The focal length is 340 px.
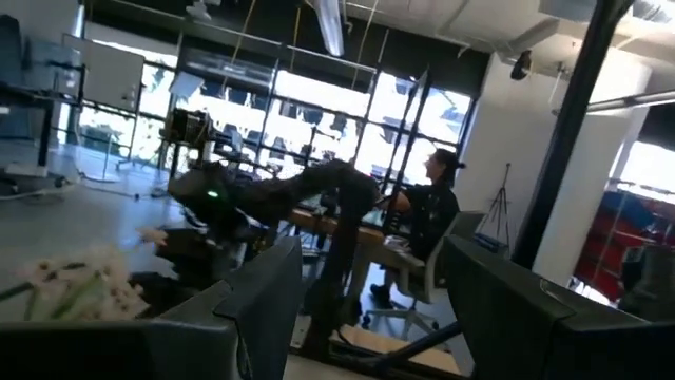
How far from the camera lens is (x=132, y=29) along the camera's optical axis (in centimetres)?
460.6

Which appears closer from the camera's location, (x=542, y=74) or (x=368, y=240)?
(x=368, y=240)

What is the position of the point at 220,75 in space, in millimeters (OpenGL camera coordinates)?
(-1672, 1640, -4732)

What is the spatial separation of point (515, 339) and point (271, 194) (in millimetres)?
485

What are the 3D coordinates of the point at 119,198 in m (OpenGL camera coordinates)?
(-2.475, -0.063, -3.784)

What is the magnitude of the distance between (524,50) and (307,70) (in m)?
2.83

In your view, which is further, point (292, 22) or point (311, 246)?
point (292, 22)

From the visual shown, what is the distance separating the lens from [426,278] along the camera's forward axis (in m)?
2.00

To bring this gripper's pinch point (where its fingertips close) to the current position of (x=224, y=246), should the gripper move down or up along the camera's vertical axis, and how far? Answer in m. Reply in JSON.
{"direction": "down", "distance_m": 0.049}

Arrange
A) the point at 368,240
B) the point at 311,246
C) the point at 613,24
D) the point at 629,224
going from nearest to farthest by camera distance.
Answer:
the point at 613,24 → the point at 368,240 → the point at 311,246 → the point at 629,224

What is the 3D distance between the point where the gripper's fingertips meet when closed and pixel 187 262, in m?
0.38

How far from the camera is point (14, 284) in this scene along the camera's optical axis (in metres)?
1.96

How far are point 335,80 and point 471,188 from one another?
2444 millimetres

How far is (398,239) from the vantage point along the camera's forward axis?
2.25 meters

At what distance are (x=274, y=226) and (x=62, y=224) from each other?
3.22 meters

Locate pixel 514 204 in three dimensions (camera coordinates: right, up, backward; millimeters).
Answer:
(2447, -155, -4801)

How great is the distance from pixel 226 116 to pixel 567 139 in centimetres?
472.4

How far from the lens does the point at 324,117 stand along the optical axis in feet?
15.82

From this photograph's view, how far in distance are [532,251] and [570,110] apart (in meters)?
0.29

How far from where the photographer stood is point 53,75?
10.260ft

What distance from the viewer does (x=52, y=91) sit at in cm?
315.1

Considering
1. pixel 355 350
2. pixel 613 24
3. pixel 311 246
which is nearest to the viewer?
pixel 613 24

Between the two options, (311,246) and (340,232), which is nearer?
(340,232)

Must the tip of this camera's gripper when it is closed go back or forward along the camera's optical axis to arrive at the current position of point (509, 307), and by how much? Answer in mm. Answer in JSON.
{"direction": "back", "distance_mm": 39}

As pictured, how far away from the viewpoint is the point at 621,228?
157.87 inches

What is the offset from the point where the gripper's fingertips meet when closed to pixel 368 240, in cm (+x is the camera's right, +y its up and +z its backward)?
(16.0, -27.0, -200.4)

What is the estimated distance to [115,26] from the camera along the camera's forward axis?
459.1 centimetres
